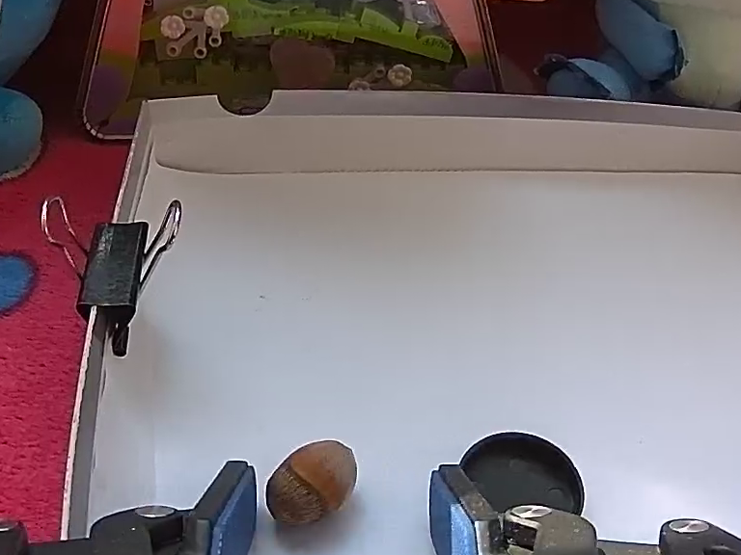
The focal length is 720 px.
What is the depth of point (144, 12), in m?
0.267
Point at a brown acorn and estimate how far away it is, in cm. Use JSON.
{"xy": [311, 482], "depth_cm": 16.3}
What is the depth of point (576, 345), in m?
0.221
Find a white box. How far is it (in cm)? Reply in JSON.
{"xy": [449, 109], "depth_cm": 26.6}
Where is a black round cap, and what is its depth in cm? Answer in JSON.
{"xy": [523, 475], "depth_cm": 17.9}
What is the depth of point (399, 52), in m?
0.285
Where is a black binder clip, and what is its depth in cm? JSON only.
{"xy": [116, 268], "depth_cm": 18.2}
